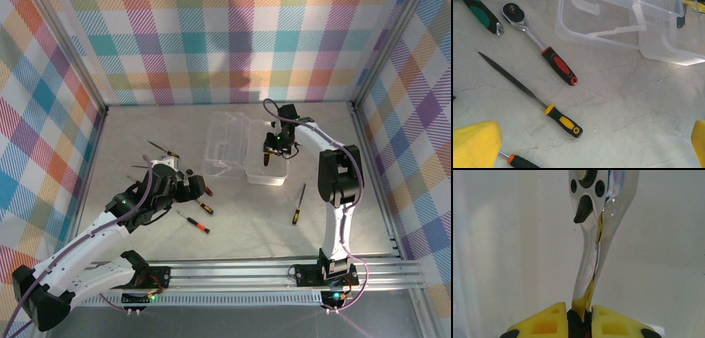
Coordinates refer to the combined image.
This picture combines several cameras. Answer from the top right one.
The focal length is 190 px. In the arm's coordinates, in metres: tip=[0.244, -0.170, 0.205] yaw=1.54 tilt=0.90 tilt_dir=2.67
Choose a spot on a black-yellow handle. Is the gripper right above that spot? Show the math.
Black-yellow handle: at (563, 121)
Where the gripper would land: (528, 128)
Gap right in the image: about 0.043 m
Gap up in the image: about 0.008 m
Image right, in the arm's axes = (cos(yaw), sin(yaw)) = (cos(1.54), sin(1.54)) = (0.031, 1.000)
Image up, in the arm's axes = (-sin(yaw), cos(yaw)) = (-1.000, 0.031)
Move = gap right * image right + gap up * image up = 0.043 * (0.031, 1.000) + 0.008 * (-1.000, 0.031) = (-0.007, 0.043) m
New position = tip + move = (0.244, -0.170) + (-0.007, 0.043) = (0.237, -0.127) m
Length of the move = sqrt((-0.007)^2 + 0.043^2) = 0.044 m
Lined up (within 0.02 m)? 0.044 >= 0.02, so no
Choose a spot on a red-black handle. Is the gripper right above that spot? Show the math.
Red-black handle: at (540, 42)
Where the gripper would land: (528, 128)
Gap right in the image: about 0.003 m
Gap up in the image: about 0.120 m
Image right, in the arm's axes = (cos(yaw), sin(yaw)) = (cos(1.54), sin(1.54)) = (0.031, 1.000)
Image up, in the arm's axes = (-sin(yaw), cos(yaw)) = (-1.000, 0.031)
Move = gap right * image right + gap up * image up = 0.003 * (0.031, 1.000) + 0.120 * (-1.000, 0.031) = (-0.120, 0.007) m
New position = tip + move = (0.244, -0.170) + (-0.120, 0.007) = (0.124, -0.163) m
Length of the move = sqrt((-0.120)^2 + 0.007^2) = 0.120 m
Lined up (within 0.02 m)? 0.120 >= 0.02, so no
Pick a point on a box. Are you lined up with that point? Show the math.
Box: at (675, 56)
Where the gripper would land: (528, 128)
Gap right in the image: about 0.229 m
Gap up in the image: about 0.117 m
Image right, in the arm's axes = (cos(yaw), sin(yaw)) = (cos(1.54), sin(1.54)) = (0.031, 1.000)
Image up, in the arm's axes = (-sin(yaw), cos(yaw)) = (-1.000, 0.031)
Move = gap right * image right + gap up * image up = 0.229 * (0.031, 1.000) + 0.117 * (-1.000, 0.031) = (-0.110, 0.233) m
New position = tip + move = (0.244, -0.170) + (-0.110, 0.233) = (0.134, 0.063) m
Length of the move = sqrt((-0.110)^2 + 0.233^2) = 0.258 m
Lined up (within 0.02 m)? 0.258 >= 0.02, so no
